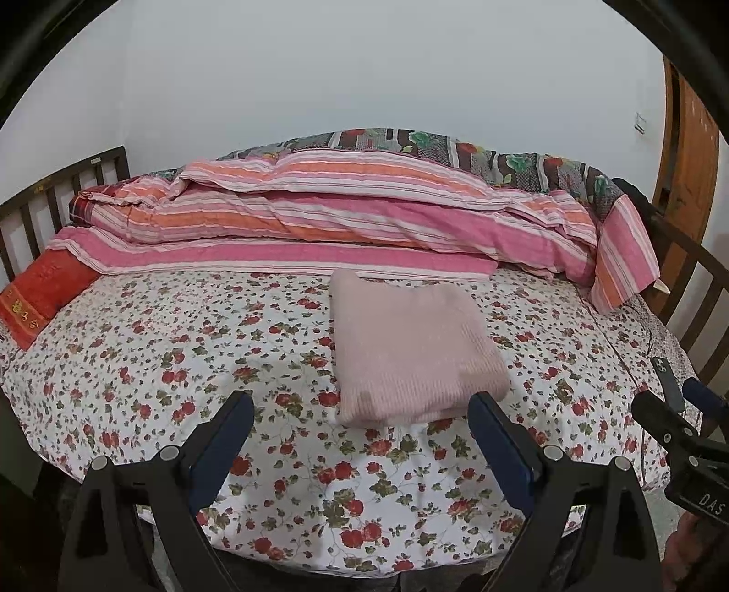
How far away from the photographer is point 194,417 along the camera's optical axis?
0.26 metres

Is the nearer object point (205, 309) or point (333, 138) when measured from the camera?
point (205, 309)

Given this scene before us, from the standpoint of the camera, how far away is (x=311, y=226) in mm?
588

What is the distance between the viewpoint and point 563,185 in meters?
0.58

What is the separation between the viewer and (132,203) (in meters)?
0.56

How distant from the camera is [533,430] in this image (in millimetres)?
274

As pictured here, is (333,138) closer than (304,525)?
No

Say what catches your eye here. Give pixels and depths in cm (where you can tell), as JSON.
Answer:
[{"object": "red pillow", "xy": [40, 296]}, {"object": "pale pink knitted garment", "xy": [411, 351], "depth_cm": 31.7}, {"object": "flowered bed sheet", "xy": [182, 365], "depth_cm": 32.2}]

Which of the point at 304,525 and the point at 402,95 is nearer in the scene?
the point at 304,525

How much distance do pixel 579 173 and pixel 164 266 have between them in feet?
3.57

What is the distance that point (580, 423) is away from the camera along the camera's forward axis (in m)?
0.27

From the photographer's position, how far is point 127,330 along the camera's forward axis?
14.22 inches

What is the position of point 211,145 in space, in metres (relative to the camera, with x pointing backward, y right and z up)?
(-0.742, -0.503, 0.514)

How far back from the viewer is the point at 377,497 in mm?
226

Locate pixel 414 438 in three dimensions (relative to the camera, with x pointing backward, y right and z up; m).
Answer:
(-0.273, 0.055, -0.153)

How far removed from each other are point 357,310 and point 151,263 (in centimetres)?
54.4

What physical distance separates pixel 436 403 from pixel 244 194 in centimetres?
57.1

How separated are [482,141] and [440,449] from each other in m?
0.78
